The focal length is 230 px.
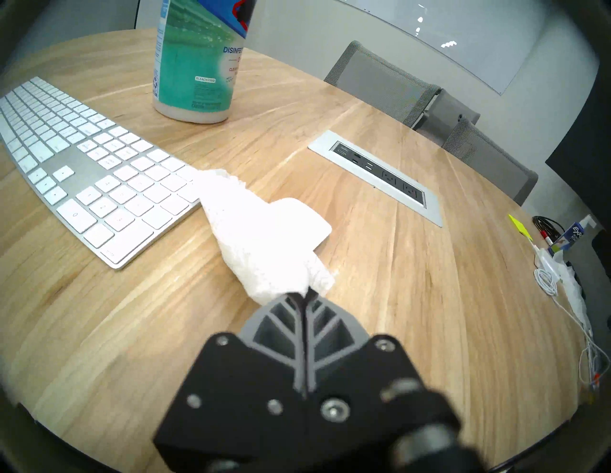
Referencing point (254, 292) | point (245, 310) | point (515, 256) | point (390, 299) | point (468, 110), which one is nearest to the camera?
point (254, 292)

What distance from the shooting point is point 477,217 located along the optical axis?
1.507ft

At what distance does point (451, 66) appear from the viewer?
5.917 ft

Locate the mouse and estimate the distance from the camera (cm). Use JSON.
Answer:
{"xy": [305, 220], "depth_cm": 21.8}

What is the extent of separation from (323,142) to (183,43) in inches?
9.73

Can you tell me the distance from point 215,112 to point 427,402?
0.34m

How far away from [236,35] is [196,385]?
317 millimetres

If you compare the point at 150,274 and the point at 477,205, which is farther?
the point at 477,205

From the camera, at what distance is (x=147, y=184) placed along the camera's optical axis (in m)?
0.18

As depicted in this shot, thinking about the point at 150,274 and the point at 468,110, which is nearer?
the point at 150,274

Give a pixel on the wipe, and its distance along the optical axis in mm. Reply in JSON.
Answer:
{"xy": [264, 241], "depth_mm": 148}

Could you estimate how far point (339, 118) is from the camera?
53.5cm

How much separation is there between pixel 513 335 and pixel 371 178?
296 millimetres

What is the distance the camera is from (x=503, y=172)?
82.1cm

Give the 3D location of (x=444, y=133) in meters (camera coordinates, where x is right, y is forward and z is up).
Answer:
(1.352, 2.046, 0.931)

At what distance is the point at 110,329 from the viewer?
112 millimetres

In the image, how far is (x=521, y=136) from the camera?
182.4cm

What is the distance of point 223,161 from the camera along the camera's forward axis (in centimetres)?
25.2

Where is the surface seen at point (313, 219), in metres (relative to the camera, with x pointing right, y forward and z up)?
(0.011, 0.224, 0.012)
